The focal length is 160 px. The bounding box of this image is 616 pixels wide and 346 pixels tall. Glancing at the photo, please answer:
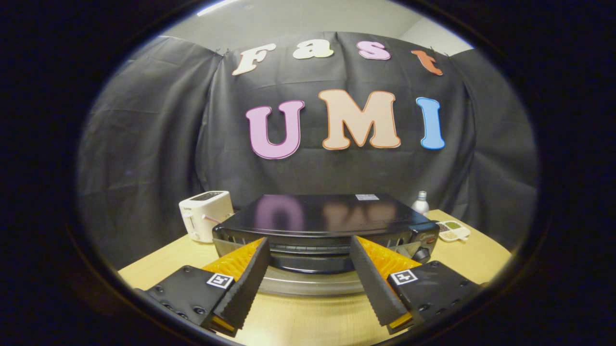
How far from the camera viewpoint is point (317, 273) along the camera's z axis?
143mm

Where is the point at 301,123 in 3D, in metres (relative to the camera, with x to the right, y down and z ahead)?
(-0.041, -0.270, 0.623)

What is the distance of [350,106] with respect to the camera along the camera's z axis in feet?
1.918

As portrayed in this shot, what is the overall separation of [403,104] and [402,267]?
2.503 feet

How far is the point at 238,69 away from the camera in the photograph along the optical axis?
64.0 cm

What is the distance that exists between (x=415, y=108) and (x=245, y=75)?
0.907 meters

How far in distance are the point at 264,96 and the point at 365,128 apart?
491mm

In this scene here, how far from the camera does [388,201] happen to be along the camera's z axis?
29.7cm

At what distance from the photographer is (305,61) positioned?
22.98 inches

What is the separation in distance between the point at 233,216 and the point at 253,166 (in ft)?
1.639

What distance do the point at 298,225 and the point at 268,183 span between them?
520mm

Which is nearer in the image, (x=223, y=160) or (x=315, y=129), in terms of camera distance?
(x=315, y=129)

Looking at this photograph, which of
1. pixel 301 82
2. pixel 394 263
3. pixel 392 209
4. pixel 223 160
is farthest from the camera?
pixel 223 160

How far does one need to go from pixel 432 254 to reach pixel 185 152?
1182 mm

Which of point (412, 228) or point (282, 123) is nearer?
point (412, 228)

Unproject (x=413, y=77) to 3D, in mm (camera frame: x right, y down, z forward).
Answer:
(537, -618, 522)

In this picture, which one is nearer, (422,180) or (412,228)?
(412,228)

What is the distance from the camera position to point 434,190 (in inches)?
24.57

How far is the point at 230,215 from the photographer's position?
490 mm

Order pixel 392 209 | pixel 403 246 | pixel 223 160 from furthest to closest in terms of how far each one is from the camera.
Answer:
1. pixel 223 160
2. pixel 392 209
3. pixel 403 246

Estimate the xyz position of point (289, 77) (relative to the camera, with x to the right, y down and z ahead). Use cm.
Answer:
(-10.4, -56.3, 60.0)

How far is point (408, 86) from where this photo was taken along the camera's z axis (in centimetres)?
53.7

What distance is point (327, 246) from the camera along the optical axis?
0.571 feet
